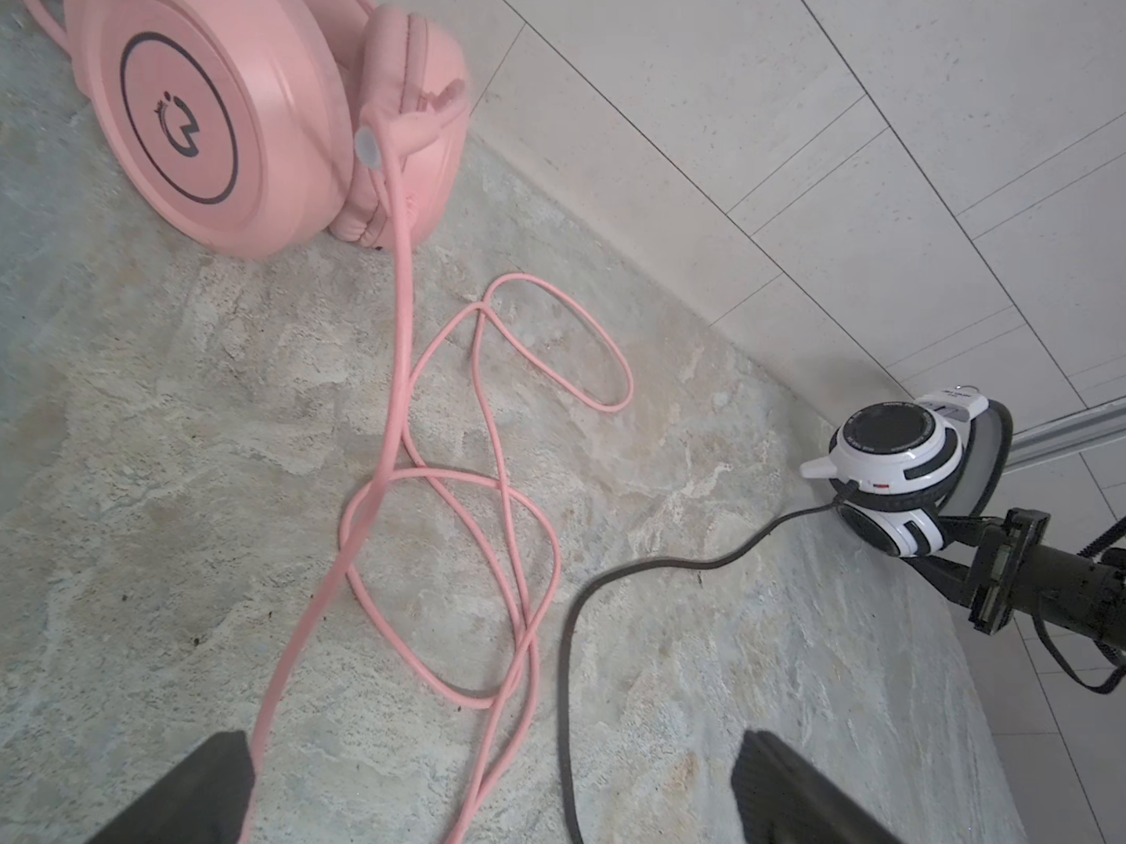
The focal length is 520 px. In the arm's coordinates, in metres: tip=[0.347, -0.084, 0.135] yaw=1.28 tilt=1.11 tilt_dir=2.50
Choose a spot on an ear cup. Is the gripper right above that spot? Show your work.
Ear cup: pixel (411, 63)
Where the gripper would land: (277, 777)
Offset right in the picture ≈ -0.022 m, after correcting for the viewing angle (in raw pixels, the point is right of the landing spot)
Offset up in the picture ≈ 0.249 m
Picture right, in the arm's axes = (cos(yaw), sin(yaw)) = (cos(1.28), sin(1.28)) = (0.287, 0.958)
Picture up, in the arm's axes = (-sin(yaw), cos(yaw)) = (-0.958, 0.287)
Move = offset right × picture right + offset up × picture up = -0.022 × (0.287, 0.958) + 0.249 × (-0.958, 0.287) = (-0.245, 0.050) m
Target = tip + move = (0.347, -0.084) + (-0.245, 0.050) = (0.102, -0.034) m
Length of the move = √((-0.245)² + 0.050²) = 0.250 m
Lined up (within 0.02 m)? 0.250 ≥ 0.02, so no
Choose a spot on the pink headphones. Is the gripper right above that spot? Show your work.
Pink headphones: pixel (239, 59)
Where the gripper would land: (277, 777)
Offset right in the picture ≈ -0.078 m
Offset up in the picture ≈ 0.191 m
Picture right, in the arm's axes = (cos(yaw), sin(yaw)) = (cos(1.28), sin(1.28)) = (0.287, 0.958)
Picture up, in the arm's axes = (-sin(yaw), cos(yaw)) = (-0.958, 0.287)
Move = offset right × picture right + offset up × picture up = -0.078 × (0.287, 0.958) + 0.191 × (-0.958, 0.287) = (-0.205, -0.020) m
Target = tip + move = (0.347, -0.084) + (-0.205, -0.020) = (0.142, -0.104) m
Length of the move = √((-0.205)² + (-0.020)²) = 0.206 m
Lined up (within 0.02 m)? 0.206 ≥ 0.02, so no
